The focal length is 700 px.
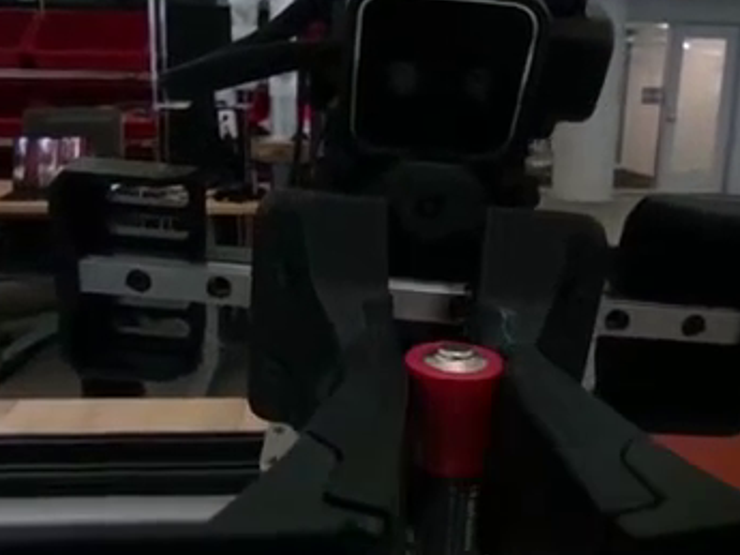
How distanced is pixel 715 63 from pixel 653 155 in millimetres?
814

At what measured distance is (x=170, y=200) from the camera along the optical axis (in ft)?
0.587

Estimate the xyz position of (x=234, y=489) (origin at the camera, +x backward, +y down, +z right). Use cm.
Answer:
(-55.9, 16.9, -10.7)

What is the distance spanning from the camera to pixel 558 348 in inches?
6.37

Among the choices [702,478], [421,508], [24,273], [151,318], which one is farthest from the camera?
[24,273]

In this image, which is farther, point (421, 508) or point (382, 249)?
point (382, 249)

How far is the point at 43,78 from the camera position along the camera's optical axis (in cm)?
348.1

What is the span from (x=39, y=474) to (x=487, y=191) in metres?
0.502

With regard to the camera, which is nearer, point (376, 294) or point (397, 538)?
point (397, 538)

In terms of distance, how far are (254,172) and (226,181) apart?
0.171 m

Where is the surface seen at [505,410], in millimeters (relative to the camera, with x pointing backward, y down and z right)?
(-90, 17, 17)

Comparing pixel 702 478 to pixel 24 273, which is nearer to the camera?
pixel 702 478

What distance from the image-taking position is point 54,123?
123.29 inches

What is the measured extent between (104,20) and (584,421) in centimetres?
394.1

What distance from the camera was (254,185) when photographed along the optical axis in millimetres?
2810

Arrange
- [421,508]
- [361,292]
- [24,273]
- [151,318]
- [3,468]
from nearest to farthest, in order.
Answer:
[421,508]
[361,292]
[151,318]
[3,468]
[24,273]

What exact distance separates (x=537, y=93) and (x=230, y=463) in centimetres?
46.4

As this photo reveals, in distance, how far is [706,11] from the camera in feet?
16.558

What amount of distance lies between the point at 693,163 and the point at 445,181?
5.691 meters

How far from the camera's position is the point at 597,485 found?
64mm

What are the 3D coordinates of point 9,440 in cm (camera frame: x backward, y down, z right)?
(-61.0, 14.2, -31.3)

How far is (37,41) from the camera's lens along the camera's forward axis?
3.507 meters

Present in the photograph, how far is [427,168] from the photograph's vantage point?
0.189 metres
